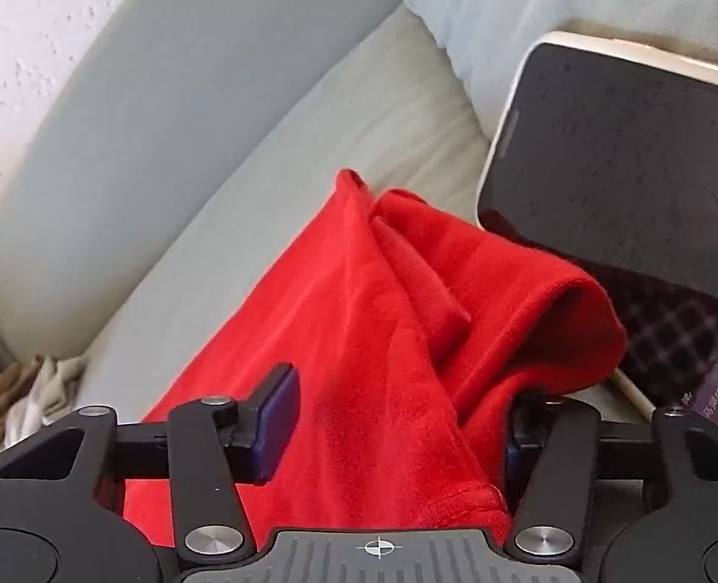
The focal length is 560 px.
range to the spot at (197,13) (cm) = 54.0
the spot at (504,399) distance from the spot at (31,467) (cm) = 8.3
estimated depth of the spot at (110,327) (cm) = 65.5
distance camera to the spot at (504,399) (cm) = 10.2
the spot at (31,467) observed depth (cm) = 7.3
